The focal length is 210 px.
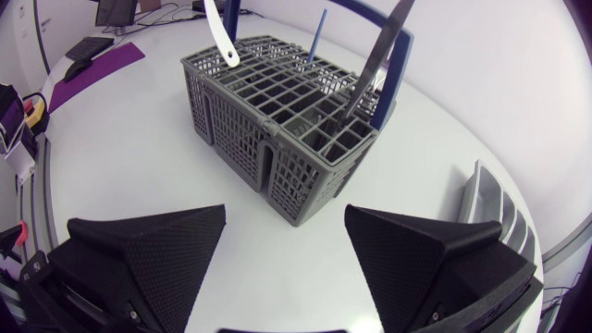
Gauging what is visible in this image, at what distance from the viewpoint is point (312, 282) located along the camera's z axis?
0.618 feet

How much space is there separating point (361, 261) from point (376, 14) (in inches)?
6.05

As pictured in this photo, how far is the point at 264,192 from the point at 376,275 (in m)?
0.190

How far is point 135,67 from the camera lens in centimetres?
41.1

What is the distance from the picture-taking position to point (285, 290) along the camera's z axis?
0.180 meters

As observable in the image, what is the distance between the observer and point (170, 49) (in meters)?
0.490

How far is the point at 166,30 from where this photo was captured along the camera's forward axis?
0.611 m

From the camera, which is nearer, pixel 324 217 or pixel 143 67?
pixel 324 217

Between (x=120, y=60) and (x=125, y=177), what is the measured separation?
47.1cm

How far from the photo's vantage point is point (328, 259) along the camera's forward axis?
207 mm

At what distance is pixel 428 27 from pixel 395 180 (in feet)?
1.628

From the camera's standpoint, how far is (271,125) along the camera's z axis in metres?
0.151

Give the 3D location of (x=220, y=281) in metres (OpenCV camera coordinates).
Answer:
(-0.067, 0.125, 0.175)

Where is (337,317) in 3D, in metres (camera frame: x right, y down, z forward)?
(0.051, 0.166, 0.164)

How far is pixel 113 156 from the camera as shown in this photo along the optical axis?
0.241 meters

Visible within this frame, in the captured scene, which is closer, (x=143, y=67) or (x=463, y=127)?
(x=143, y=67)

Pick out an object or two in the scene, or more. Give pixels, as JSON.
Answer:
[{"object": "basket", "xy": [277, 120]}]

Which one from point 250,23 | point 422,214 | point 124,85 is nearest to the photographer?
point 422,214
